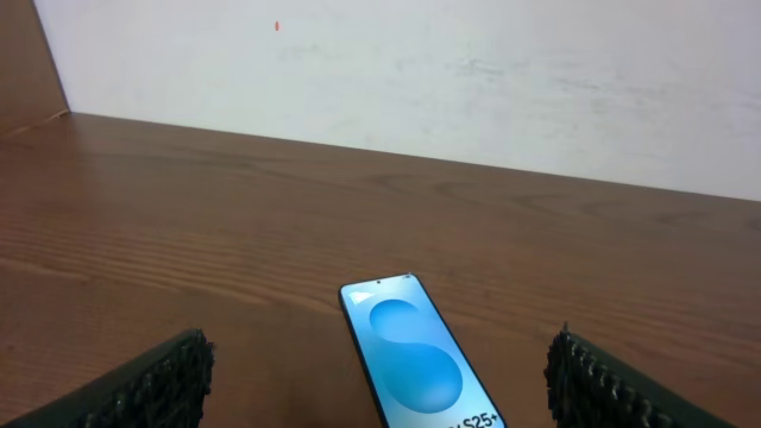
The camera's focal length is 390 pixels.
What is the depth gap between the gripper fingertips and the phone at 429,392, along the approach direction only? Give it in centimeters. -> Around 10.9 cm forward.
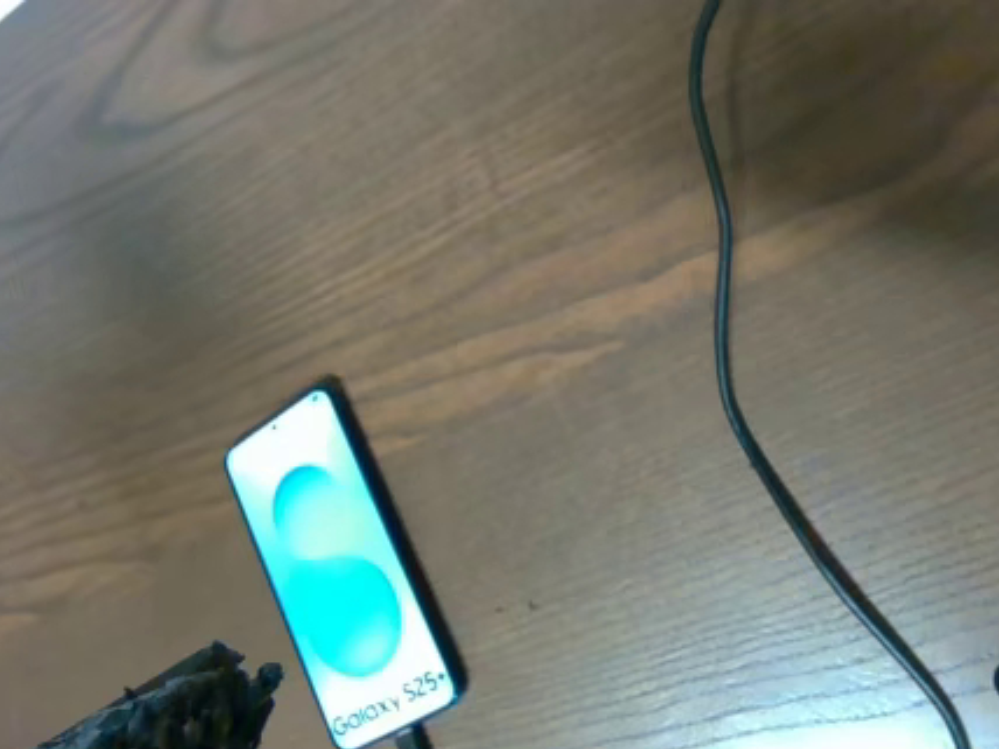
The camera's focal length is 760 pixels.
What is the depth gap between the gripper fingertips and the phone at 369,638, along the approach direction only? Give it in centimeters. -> Around 19.5 cm forward.
